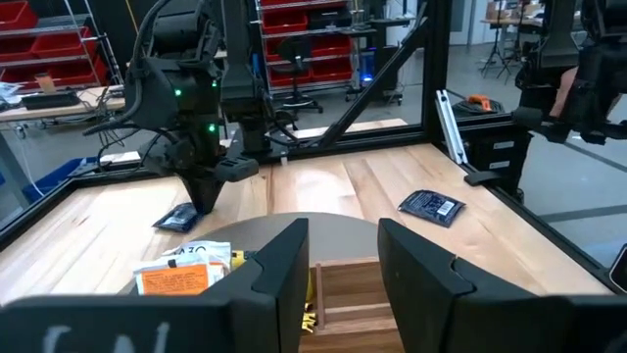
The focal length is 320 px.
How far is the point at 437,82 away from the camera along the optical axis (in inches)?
23.63

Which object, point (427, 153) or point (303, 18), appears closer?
point (427, 153)

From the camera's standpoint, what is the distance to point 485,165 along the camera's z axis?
67.6cm

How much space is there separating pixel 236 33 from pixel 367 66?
11.935 feet

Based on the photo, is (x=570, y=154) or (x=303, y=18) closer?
(x=570, y=154)

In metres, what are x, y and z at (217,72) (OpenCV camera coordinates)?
(-0.133, -0.145, 0.429)

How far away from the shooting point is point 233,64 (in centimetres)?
54.2

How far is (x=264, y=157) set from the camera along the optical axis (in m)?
0.628

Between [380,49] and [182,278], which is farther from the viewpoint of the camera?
[380,49]

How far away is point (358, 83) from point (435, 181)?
3.676m

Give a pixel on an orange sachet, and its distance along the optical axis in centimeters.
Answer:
[181, 279], 26.1 centimeters

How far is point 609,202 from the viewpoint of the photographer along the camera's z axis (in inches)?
70.50

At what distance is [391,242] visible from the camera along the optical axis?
0.291 ft

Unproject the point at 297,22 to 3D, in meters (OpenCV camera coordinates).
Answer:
(-0.234, -1.956, 3.930)

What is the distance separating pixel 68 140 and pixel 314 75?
2.926 m

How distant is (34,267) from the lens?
0.413 metres

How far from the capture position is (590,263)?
0.328 metres

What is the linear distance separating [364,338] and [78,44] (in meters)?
4.646
